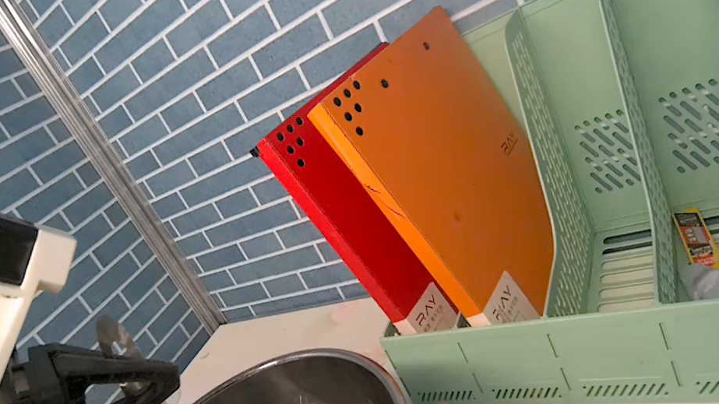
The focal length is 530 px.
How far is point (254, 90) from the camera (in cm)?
77.1
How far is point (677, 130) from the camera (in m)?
0.513
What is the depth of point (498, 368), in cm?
49.1
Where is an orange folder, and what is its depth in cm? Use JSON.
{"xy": [427, 138], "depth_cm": 46.4}
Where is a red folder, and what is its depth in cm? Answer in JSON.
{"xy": [312, 173], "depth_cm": 46.9}
